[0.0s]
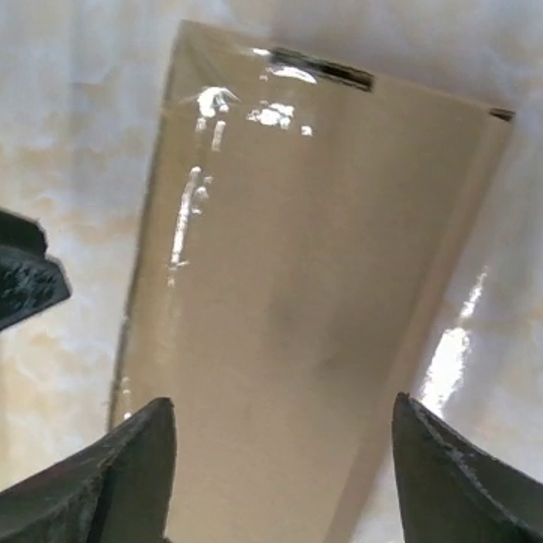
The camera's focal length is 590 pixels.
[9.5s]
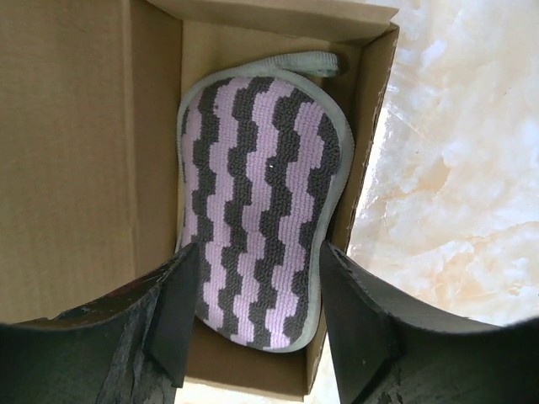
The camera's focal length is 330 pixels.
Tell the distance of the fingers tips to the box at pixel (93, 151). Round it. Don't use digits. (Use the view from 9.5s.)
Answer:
Eight centimetres
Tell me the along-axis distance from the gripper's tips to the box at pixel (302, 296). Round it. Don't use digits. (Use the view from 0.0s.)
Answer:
Four centimetres
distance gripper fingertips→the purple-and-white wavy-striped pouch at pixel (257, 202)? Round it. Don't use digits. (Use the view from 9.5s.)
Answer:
Two centimetres
